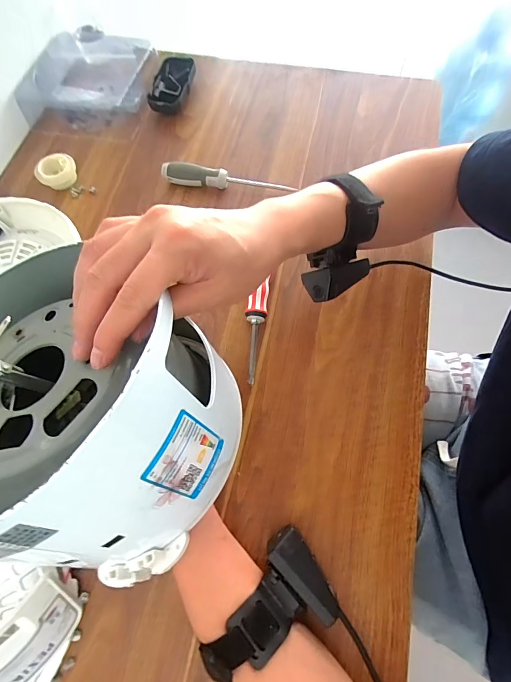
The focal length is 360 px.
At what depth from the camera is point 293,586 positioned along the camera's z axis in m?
0.284

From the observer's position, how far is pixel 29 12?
626 millimetres

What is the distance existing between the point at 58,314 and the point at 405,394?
331 millimetres

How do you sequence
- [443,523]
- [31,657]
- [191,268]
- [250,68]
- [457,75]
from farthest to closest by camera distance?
[457,75] > [250,68] > [443,523] > [31,657] > [191,268]

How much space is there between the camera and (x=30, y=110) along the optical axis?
54.6 cm

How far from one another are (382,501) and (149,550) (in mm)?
210

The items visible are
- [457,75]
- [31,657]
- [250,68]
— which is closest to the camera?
[31,657]

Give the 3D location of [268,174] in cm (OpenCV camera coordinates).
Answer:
(2.0, -24.1, 51.8)

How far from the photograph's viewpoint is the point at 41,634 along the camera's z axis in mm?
283

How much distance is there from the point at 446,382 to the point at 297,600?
32.4 centimetres

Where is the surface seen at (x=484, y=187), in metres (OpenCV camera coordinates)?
(0.195, -0.131, 0.300)

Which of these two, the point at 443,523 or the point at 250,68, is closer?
the point at 443,523

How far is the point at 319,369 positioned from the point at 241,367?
0.086m

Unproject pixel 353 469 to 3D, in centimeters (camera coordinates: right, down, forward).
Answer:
(9.6, 12.5, 34.8)

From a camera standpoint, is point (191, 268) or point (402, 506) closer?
point (191, 268)

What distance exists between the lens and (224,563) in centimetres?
28.1

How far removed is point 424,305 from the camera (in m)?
0.411

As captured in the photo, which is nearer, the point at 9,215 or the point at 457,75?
the point at 9,215

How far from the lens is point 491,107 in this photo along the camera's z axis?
1.174 m

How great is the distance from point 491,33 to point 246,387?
1286 millimetres

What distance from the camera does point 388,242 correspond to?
0.360 m

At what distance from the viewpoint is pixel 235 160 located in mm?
519

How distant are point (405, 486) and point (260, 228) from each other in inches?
10.82
